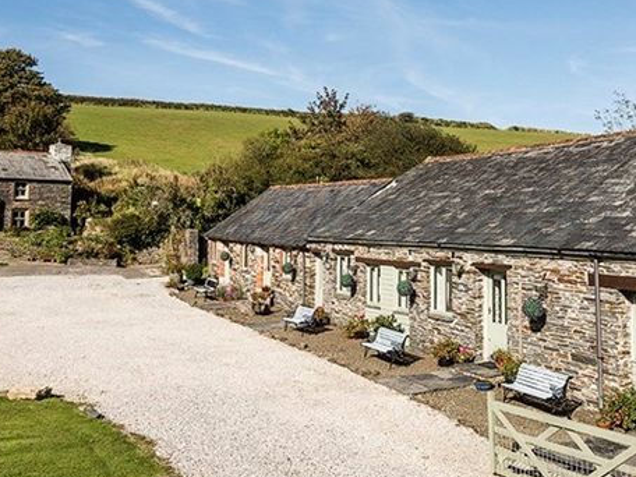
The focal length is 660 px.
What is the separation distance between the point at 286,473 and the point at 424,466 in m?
2.04

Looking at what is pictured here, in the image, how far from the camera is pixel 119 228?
3956 centimetres

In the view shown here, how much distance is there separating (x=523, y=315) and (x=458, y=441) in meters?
4.46

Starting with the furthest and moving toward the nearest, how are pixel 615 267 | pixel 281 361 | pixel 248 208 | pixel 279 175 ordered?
pixel 279 175, pixel 248 208, pixel 281 361, pixel 615 267

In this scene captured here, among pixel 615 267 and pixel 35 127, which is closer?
pixel 615 267

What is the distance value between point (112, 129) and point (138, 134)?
11.4 feet

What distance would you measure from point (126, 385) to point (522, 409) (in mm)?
8605

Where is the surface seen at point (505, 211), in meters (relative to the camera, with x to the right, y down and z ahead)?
(4.67, -0.69, 16.54)

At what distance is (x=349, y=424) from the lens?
1178cm

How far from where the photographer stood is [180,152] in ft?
224

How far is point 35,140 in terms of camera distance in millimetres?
59588

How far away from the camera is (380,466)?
9.81m

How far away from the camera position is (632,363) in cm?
1222

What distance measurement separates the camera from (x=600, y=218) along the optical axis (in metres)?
13.7

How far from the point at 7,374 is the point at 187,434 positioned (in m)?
6.47

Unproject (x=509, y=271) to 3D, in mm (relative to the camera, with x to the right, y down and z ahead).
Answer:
(4266, 723, 14840)

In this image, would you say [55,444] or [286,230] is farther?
[286,230]

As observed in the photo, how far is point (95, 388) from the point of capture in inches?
554

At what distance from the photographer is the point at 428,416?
12.3m

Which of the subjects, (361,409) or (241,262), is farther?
(241,262)

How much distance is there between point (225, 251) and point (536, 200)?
17.5 meters

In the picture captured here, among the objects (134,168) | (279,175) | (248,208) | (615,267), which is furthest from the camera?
(134,168)

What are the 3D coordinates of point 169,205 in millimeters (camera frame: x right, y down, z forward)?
(-8977, -1989, 39583)
